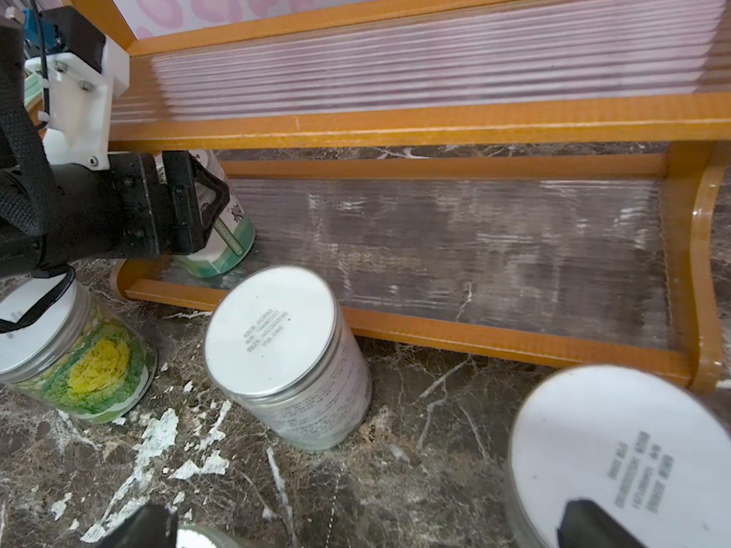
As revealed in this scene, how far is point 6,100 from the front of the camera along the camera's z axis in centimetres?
18.0

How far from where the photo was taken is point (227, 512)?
0.28 metres

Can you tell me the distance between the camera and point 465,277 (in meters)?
0.34

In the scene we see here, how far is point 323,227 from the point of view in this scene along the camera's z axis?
419 millimetres

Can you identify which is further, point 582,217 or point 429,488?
point 582,217

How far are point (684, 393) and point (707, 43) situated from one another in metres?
0.16

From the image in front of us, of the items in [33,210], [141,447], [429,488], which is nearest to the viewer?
[33,210]

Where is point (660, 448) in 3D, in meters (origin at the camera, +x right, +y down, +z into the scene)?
(0.117, 0.065, 0.158)

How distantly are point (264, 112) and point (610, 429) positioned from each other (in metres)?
0.26

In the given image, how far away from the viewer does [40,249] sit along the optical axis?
0.701 ft

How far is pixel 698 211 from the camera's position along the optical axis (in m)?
0.27

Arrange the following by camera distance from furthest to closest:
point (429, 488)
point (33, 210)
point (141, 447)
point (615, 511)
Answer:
point (141, 447), point (429, 488), point (33, 210), point (615, 511)

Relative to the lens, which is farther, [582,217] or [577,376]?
[582,217]

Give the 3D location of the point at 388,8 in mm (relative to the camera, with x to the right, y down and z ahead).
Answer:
(17, -178, 301)

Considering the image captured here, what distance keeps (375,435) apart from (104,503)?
22.2 centimetres

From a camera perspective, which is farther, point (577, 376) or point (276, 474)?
point (276, 474)

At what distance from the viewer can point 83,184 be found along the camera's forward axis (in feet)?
0.78

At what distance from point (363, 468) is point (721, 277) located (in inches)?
11.31

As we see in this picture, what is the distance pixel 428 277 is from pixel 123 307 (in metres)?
0.33

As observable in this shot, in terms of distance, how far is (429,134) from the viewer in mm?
211

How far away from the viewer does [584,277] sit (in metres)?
0.32

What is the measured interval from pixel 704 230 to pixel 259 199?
39.5 cm

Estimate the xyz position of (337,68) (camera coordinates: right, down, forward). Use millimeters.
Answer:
(-19, -129, 281)
